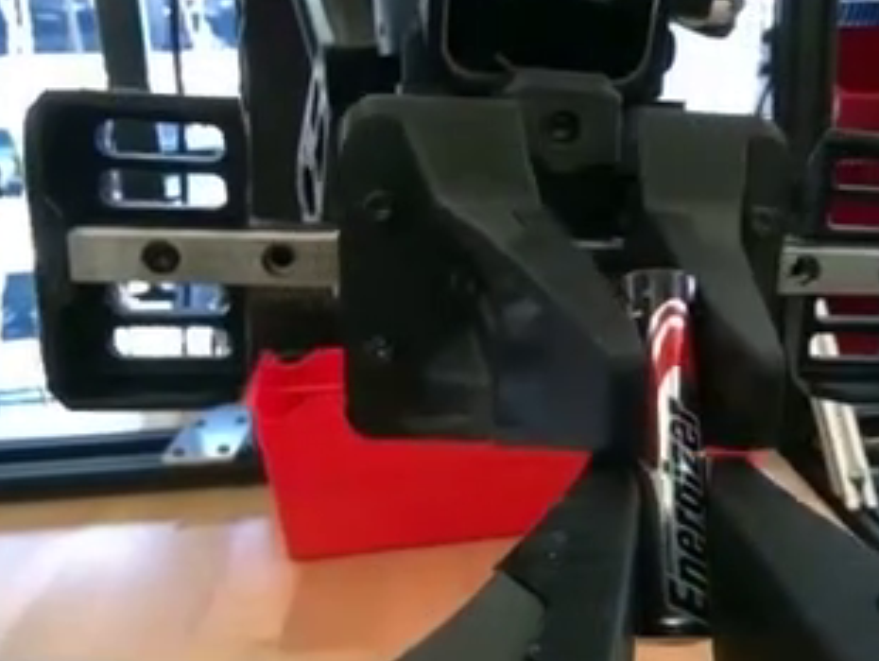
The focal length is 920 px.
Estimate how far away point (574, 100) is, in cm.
17.7
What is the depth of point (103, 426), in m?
0.699
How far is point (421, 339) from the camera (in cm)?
15.0
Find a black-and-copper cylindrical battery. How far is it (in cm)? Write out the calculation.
Position in the image: (656, 290)
Opposite edges: (661, 269), (677, 632)
Size in pixels = √((677 − 661)² + (632 − 269)²) = 363 px
Actual size ≈ 4.1 cm
Depth = focal length × actual size ÷ size in pixels = 920 × 4.1 ÷ 363 = 10.4 cm
